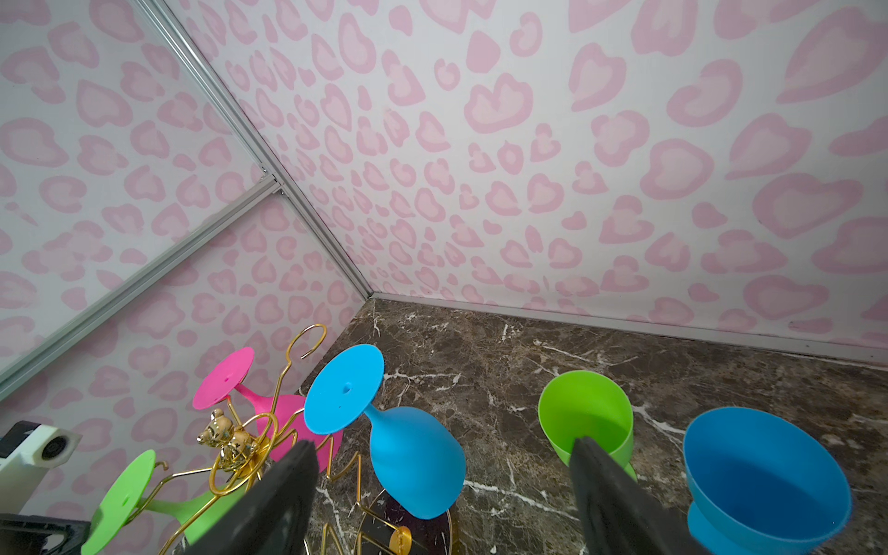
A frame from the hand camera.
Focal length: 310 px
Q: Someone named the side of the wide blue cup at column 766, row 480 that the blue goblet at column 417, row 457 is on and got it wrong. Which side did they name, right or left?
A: right
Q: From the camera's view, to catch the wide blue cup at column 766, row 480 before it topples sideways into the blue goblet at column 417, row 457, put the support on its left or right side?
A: left
